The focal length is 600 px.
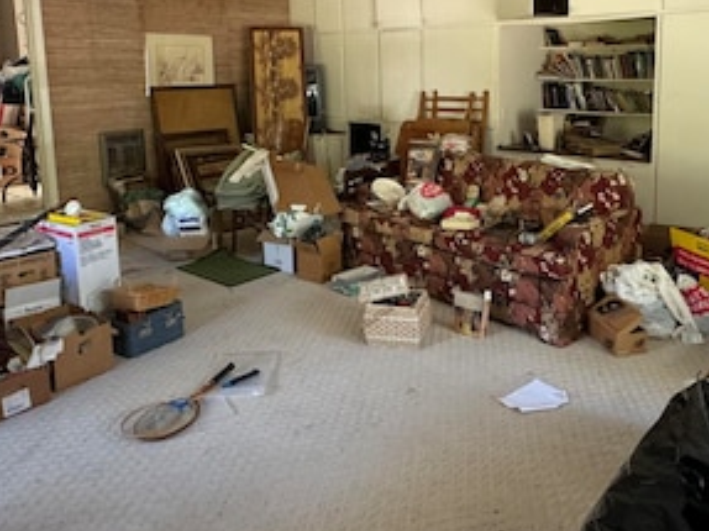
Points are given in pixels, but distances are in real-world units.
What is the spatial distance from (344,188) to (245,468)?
317 centimetres

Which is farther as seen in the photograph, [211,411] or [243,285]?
[243,285]

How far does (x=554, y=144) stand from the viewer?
479 centimetres

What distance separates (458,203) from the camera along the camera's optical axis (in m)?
3.90

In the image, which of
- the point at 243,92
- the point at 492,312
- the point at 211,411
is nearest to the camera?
the point at 211,411

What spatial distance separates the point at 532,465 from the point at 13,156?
6291 mm

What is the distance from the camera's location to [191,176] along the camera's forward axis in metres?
5.66

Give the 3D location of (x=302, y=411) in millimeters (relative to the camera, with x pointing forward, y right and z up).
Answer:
(2721, -187, -564)

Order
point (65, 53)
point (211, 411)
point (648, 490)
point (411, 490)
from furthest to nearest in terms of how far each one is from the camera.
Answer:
point (65, 53) > point (211, 411) > point (411, 490) > point (648, 490)

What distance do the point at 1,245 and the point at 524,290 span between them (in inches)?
103

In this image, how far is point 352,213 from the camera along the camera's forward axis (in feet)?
13.4

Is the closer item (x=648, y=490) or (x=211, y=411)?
(x=648, y=490)

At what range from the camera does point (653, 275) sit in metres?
3.09

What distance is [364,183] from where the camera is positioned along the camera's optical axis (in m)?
4.90

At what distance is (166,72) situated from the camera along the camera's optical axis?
5700 mm

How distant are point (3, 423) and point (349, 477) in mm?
1490

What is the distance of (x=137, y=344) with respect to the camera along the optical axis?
3276mm

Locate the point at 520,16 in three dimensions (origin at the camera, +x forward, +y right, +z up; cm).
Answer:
(448, 136, 203)

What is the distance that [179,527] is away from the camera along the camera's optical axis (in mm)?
2161

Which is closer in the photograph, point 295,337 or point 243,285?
point 295,337

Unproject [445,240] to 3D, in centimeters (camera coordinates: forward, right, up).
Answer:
(350, 55, 17)

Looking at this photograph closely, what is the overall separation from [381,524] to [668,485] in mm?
1360

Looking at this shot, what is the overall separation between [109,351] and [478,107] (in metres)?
3.42
